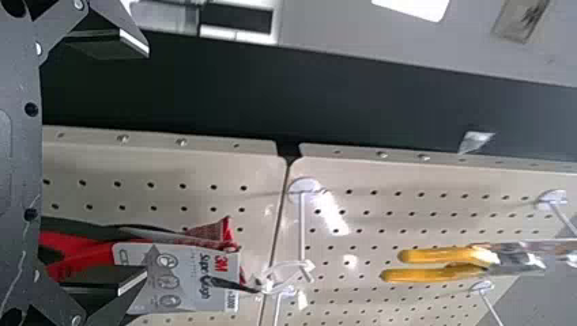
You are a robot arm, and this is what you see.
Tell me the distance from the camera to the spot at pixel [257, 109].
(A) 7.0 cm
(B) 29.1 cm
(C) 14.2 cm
B
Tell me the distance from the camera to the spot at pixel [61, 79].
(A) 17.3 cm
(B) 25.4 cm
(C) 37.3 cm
B
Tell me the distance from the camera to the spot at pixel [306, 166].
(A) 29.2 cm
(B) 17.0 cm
A
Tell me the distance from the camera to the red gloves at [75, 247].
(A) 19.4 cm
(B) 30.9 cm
A
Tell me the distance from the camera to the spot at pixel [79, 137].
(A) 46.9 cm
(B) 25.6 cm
B
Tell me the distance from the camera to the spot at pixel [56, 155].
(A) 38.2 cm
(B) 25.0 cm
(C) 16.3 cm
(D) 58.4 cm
B
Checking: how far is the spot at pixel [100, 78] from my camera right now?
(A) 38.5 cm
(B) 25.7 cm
B
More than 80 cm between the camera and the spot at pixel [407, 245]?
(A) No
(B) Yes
A
